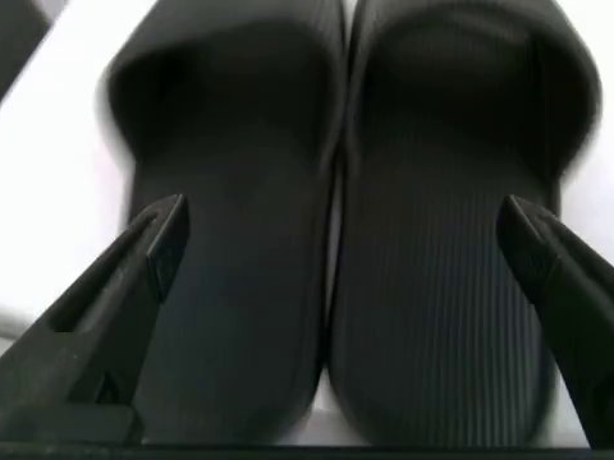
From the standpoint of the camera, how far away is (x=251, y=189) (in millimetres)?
173

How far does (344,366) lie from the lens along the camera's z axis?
14.4 centimetres

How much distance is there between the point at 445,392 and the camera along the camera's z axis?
13.7cm

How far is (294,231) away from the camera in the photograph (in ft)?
0.538

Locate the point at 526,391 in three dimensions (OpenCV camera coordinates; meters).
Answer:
(0.072, 0.053, 0.134)

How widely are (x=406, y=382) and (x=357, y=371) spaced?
17 millimetres

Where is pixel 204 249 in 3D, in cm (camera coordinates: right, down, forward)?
(-4.0, 0.8, 16.5)

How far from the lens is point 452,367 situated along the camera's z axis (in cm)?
14.0

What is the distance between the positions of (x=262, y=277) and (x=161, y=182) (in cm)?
6.2

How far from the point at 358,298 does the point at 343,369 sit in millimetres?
26

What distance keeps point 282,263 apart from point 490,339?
0.258ft

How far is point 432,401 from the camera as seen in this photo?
5.37 inches

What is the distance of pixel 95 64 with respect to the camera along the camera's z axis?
239 mm

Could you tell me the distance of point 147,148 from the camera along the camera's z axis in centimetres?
18.5

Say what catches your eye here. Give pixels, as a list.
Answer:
- black slippers (346, 256)
